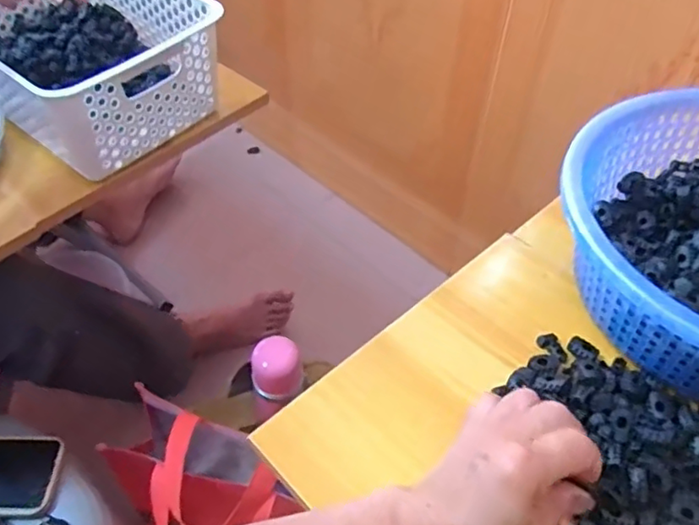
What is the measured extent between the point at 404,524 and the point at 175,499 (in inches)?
13.06

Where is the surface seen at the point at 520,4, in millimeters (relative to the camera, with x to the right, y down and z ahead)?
(210, -319, 774)

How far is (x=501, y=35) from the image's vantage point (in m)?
0.81

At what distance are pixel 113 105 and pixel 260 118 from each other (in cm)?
84.6

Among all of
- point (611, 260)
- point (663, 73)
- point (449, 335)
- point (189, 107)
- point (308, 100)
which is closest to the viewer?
point (611, 260)

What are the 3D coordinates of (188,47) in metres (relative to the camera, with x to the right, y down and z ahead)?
(-0.153, -0.204, 0.569)

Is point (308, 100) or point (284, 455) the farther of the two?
point (308, 100)

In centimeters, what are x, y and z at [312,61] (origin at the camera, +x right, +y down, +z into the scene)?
(-7.3, -38.5, 116.2)

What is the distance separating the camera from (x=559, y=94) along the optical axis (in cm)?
80.7

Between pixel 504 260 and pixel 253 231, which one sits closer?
pixel 504 260

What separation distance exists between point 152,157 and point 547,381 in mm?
436

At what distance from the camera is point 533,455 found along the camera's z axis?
316 mm

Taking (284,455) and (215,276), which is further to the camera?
(215,276)

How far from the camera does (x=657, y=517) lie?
0.38 metres

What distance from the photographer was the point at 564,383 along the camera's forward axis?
44.3 centimetres

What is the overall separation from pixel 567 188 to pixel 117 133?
39.6 centimetres

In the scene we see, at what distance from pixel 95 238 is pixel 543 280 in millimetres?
919

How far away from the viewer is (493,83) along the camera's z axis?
2.846 ft

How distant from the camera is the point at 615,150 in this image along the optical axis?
1.702 ft

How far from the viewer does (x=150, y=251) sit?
1.30m

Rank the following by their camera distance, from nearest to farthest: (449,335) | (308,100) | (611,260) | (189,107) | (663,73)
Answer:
1. (611,260)
2. (449,335)
3. (189,107)
4. (663,73)
5. (308,100)

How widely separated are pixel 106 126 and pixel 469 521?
0.45 meters

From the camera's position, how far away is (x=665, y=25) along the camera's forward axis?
66.8 centimetres
